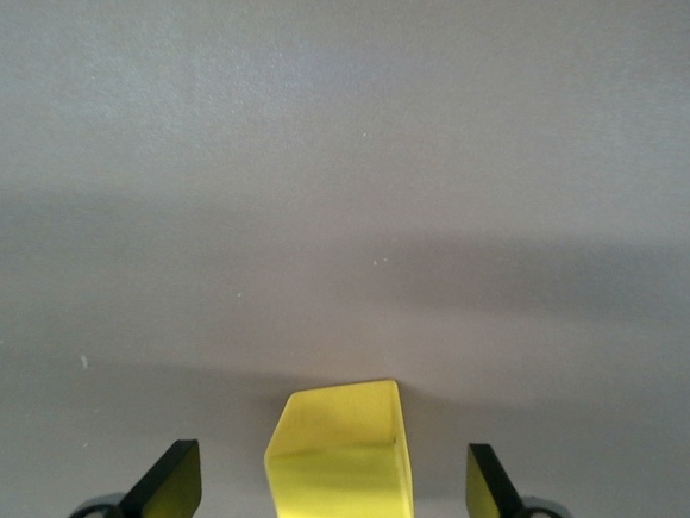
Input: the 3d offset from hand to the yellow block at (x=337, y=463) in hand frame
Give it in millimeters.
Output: left 0mm, down 3mm and forward 0mm
